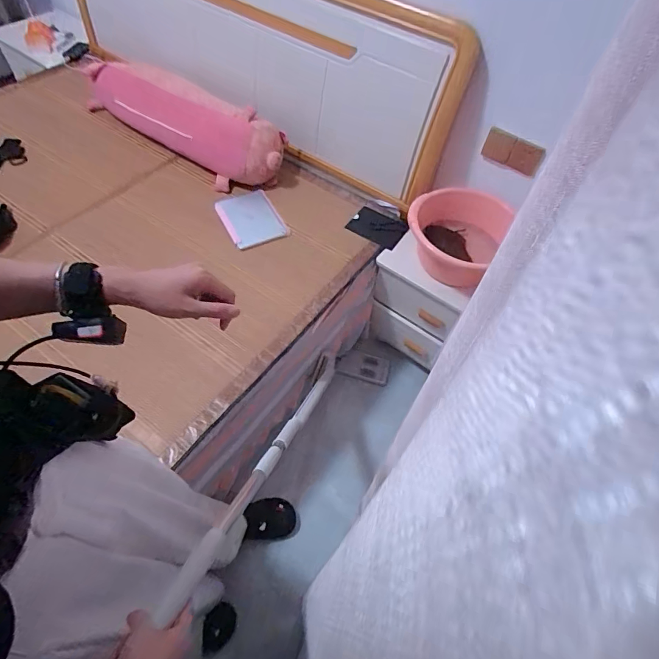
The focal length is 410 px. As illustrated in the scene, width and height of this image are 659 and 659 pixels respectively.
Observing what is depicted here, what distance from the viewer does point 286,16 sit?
52.93 inches

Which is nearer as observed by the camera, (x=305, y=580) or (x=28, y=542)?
(x=28, y=542)

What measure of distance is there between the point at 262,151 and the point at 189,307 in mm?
1081

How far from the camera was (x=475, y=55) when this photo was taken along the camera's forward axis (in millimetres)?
1047

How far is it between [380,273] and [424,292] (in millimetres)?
162

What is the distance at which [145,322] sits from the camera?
1119 mm

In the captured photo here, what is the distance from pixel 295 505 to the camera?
132.2cm

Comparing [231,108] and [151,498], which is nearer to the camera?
[151,498]

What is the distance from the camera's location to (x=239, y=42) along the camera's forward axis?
1.457 m

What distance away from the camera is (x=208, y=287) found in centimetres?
48.8

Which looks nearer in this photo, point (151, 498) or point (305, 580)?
point (151, 498)

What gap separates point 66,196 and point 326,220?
965 millimetres

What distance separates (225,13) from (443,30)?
0.815 m

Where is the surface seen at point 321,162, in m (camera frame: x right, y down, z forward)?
(-0.029, -0.634, 1.573)

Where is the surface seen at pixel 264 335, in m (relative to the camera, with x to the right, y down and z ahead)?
(-0.183, 0.018, 1.158)

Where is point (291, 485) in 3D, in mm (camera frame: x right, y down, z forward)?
(-126, 514, 1370)

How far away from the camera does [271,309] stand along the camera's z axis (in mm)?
1200

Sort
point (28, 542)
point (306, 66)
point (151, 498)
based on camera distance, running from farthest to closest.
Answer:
1. point (306, 66)
2. point (151, 498)
3. point (28, 542)

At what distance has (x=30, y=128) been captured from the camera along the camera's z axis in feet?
5.518

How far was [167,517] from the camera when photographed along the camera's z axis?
2.221 feet

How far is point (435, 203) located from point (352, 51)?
522mm

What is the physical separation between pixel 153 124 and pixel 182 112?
14.5 cm

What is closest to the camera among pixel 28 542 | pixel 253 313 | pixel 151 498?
pixel 28 542
